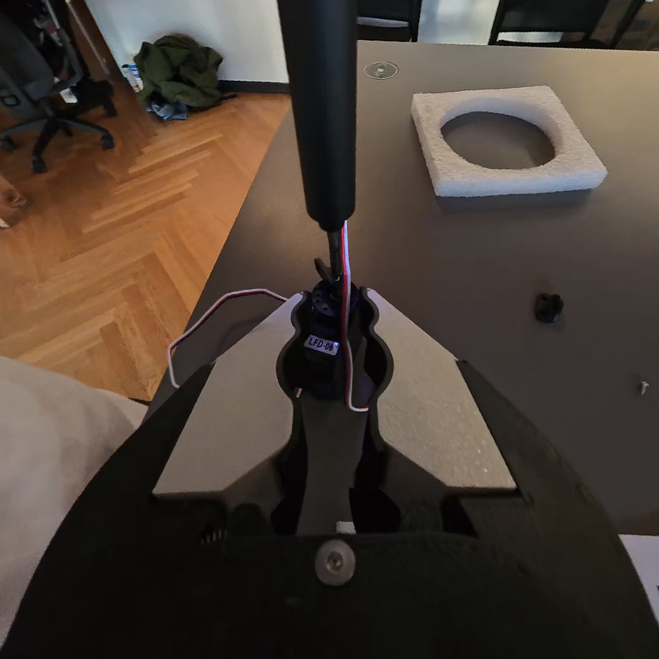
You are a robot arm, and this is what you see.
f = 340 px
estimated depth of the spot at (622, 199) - 23 centimeters.
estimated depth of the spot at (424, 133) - 26 centimeters.
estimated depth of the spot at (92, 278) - 163 centimeters.
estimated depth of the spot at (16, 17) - 165 centimeters.
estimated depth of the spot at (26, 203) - 191 centimeters.
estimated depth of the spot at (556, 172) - 23 centimeters.
